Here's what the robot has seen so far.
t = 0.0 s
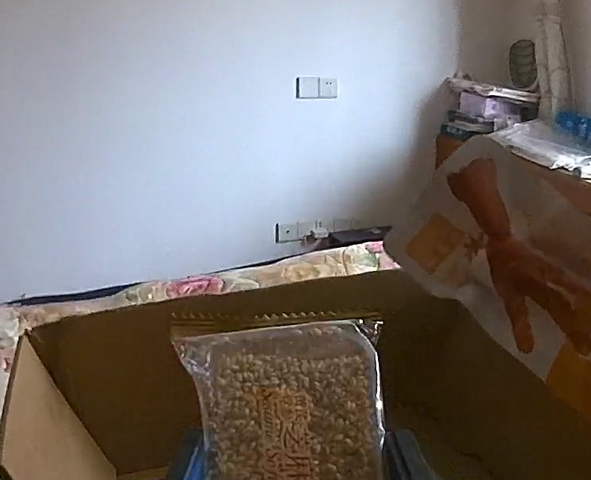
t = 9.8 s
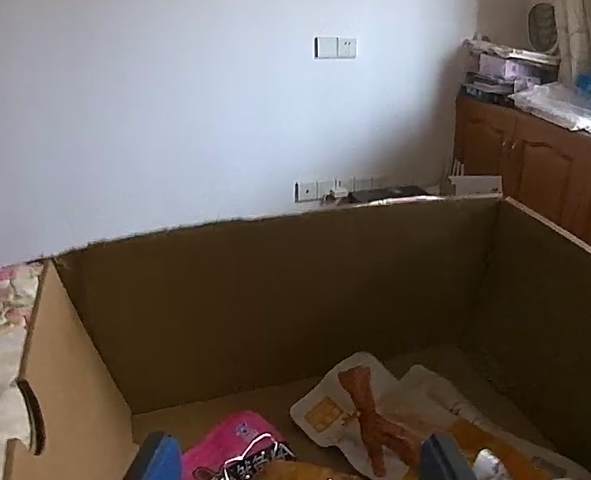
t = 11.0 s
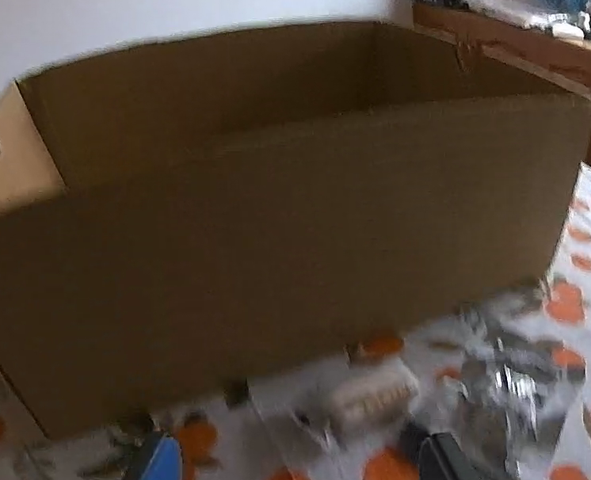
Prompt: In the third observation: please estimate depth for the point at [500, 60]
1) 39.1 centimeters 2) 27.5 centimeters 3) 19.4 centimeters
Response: 2) 27.5 centimeters

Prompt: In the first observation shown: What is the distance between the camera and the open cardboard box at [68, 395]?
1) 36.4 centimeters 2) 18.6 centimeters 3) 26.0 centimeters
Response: 3) 26.0 centimeters

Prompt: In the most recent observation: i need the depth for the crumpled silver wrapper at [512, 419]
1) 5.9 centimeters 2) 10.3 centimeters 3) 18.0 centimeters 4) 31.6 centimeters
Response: 3) 18.0 centimeters

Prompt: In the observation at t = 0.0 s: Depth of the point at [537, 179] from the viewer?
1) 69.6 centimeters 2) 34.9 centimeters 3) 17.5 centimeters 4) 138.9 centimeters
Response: 3) 17.5 centimeters

